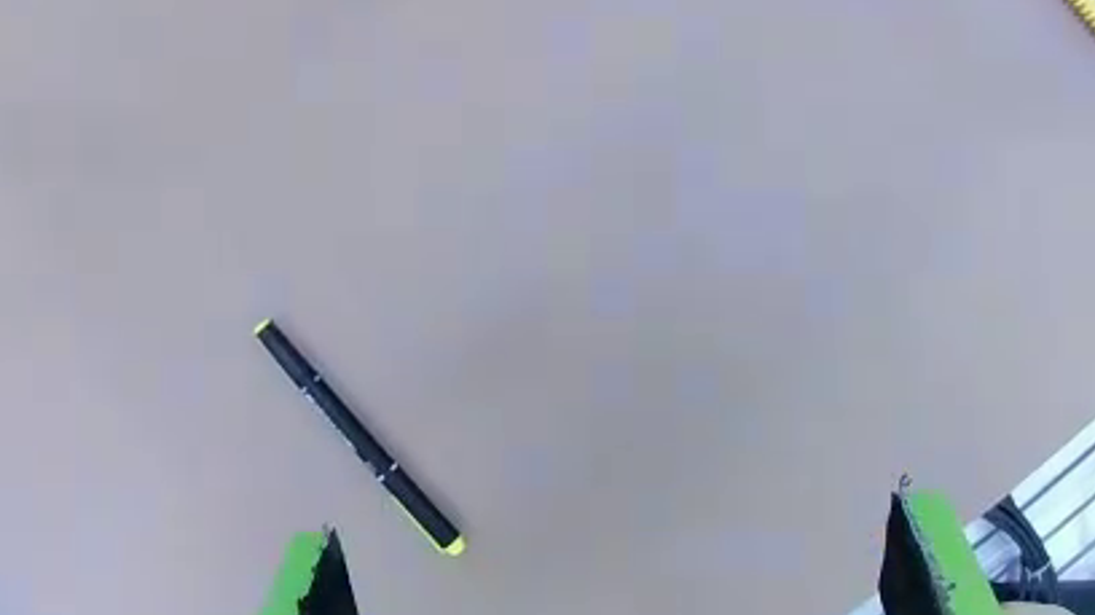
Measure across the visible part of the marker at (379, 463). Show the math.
True size ≈ 13.6 cm
Endpoints: (258, 326), (461, 555)
Size in the image = √((461 - 258)² + (555 - 326)²) = 306 px
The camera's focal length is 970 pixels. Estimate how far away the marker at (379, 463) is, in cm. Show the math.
Distance from the camera = focal length × true size / size in the image = 970 × 13.6 / 306 = 43.1 cm
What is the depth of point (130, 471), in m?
0.43
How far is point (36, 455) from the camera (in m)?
0.44
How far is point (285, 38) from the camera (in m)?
0.41
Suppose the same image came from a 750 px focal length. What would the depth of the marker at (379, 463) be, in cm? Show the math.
Distance from the camera = focal length × true size / size in the image = 750 × 13.6 / 306 = 33.3 cm
